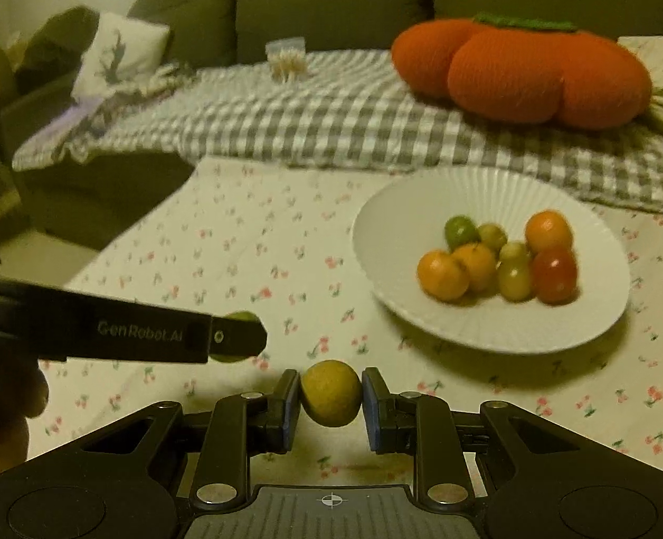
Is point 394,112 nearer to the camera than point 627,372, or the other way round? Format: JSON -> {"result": "point 627,372"}
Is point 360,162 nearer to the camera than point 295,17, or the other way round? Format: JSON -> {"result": "point 360,162"}
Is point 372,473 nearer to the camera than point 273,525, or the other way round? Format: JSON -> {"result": "point 273,525"}
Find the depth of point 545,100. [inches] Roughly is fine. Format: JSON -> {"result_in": 13}
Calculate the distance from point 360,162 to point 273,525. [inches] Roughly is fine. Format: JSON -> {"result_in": 17}
